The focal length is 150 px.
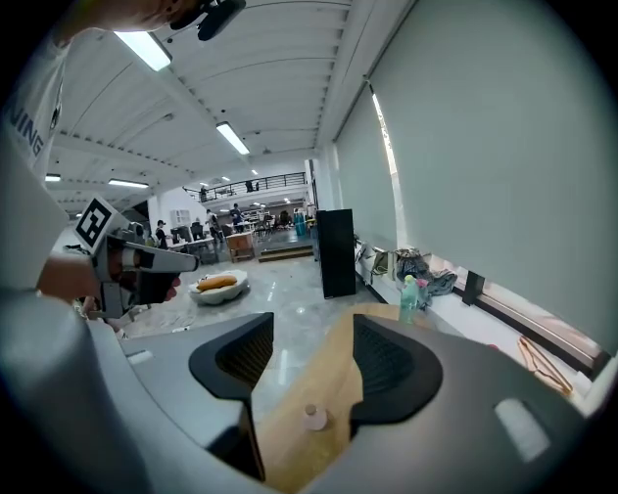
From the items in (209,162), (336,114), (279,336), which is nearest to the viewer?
(279,336)

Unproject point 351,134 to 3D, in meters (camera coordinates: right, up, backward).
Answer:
(0.655, 1.773, -1.907)

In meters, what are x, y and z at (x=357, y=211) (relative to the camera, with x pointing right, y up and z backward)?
(0.815, 0.587, -2.325)

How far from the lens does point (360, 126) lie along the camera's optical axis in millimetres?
1566

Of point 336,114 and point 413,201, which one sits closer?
point 413,201

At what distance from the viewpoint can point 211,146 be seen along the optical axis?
248.5cm

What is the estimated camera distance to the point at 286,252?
3974mm

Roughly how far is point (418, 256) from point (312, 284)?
1.595 m

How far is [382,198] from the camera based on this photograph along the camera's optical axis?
1.551 meters

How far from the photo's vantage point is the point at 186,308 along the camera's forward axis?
1739 millimetres

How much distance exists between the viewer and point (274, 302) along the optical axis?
185.7cm

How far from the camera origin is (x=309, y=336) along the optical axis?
1.211m

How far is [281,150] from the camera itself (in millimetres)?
3520

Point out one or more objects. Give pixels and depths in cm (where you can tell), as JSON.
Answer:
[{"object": "table", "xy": [333, 381]}, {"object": "container", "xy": [314, 418]}, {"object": "black cabinet", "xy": [335, 253], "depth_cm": 163.6}]

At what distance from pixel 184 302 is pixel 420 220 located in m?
3.251

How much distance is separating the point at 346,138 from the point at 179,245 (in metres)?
5.322

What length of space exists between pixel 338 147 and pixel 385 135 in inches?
65.78

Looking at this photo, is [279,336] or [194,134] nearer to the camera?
[279,336]
